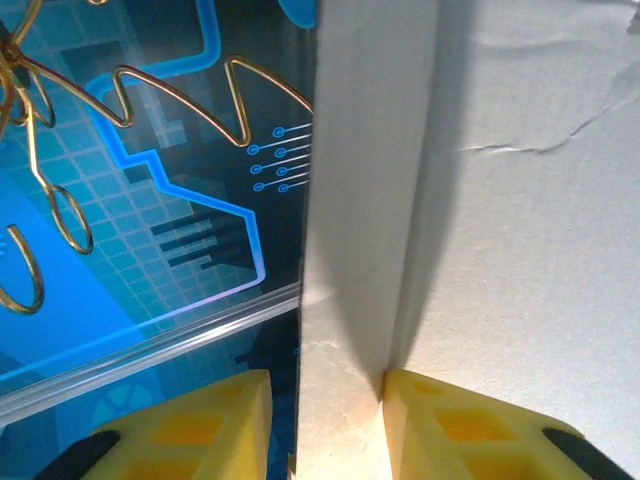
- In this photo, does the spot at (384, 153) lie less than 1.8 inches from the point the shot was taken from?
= no
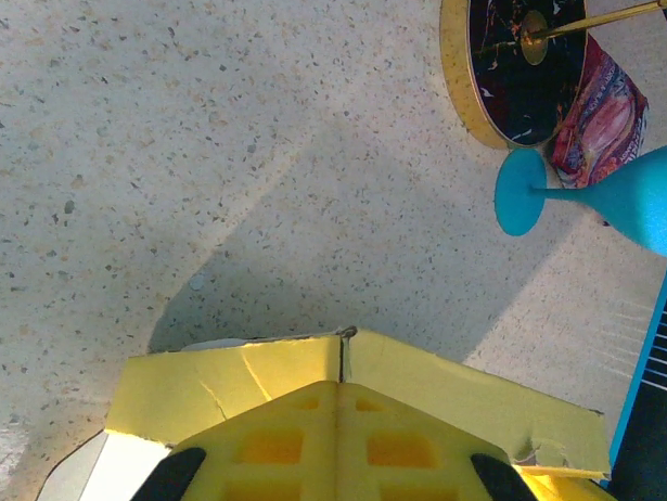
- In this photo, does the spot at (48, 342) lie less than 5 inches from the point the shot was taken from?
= no
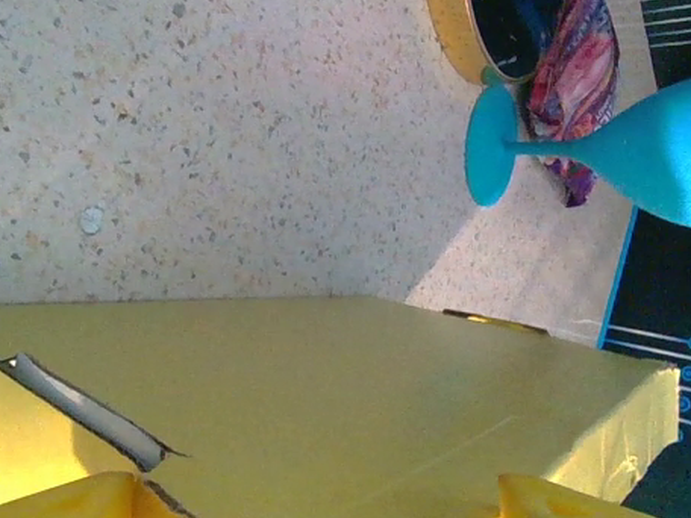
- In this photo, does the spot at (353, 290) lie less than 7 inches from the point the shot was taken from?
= no
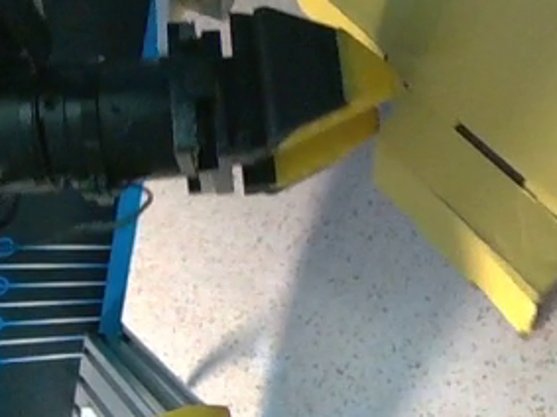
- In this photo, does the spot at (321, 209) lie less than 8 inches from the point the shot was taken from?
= no
